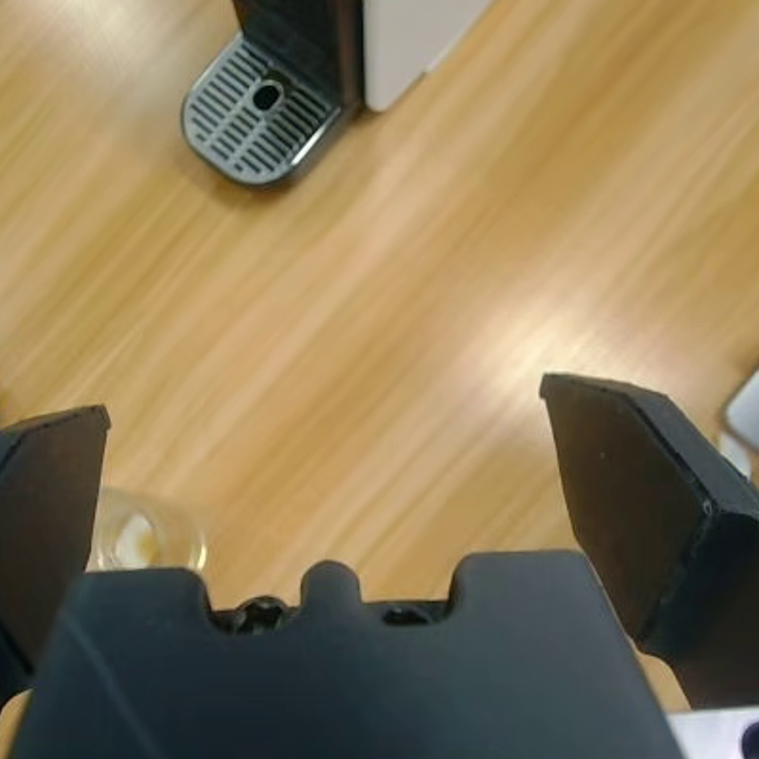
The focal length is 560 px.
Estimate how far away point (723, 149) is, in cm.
34.1
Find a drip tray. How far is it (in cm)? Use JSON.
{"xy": [255, 120], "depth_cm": 33.8}
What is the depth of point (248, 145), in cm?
33.7
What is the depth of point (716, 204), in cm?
33.8
